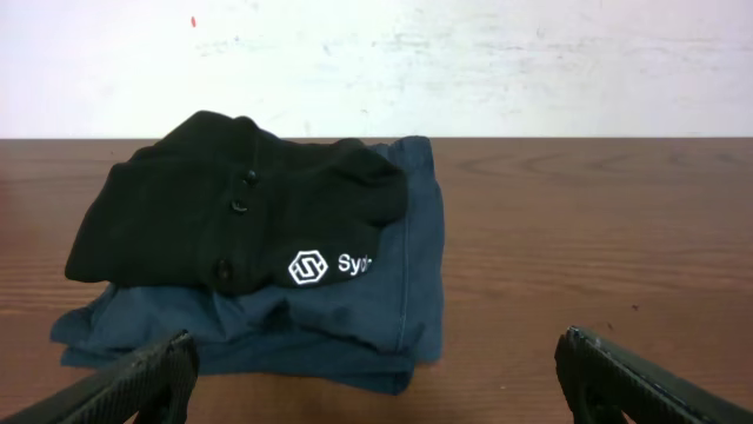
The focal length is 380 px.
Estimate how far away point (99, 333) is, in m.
0.24
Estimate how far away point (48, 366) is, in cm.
26.5
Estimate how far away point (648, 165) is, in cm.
56.2
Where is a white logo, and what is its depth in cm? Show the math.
Position in the image: (307, 269)
Endpoints: (293, 278), (321, 255)
Apparent size = sqrt((321 - 293)^2 + (278 - 255)^2) = 36 px
Real size ≈ 2.2 cm
Depth = focal length * real size / apparent size = 380 * 2.2 / 36 = 23.2 cm
